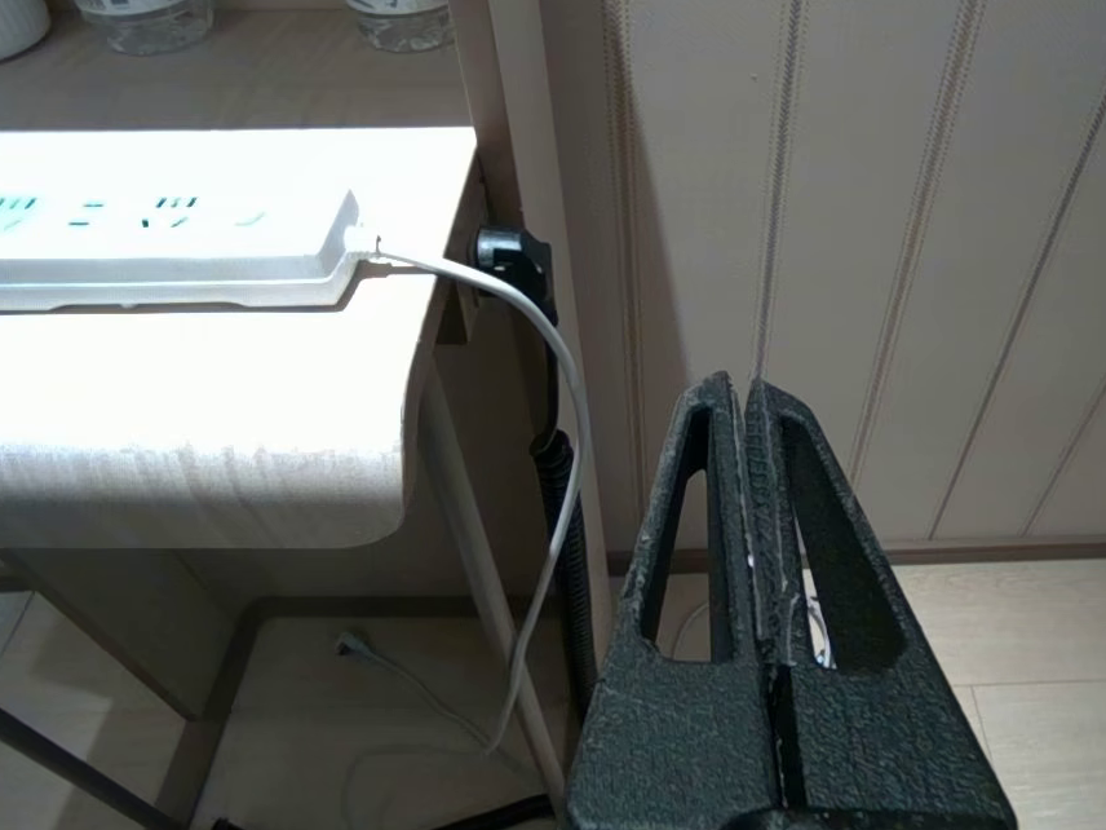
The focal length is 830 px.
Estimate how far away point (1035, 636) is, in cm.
108.3
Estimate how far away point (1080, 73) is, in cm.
63.0
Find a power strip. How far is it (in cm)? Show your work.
Location: (41, 251)
Endpoints: (136, 195), (138, 306)
Size in pixels = sqrt((138 - 136)^2 + (306 - 195)^2) = 111 px
True size: about 4.5 cm
Depth = focal length * true size / size in pixels = 830 * 4.5 / 111 = 33.6 cm
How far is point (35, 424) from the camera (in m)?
0.294
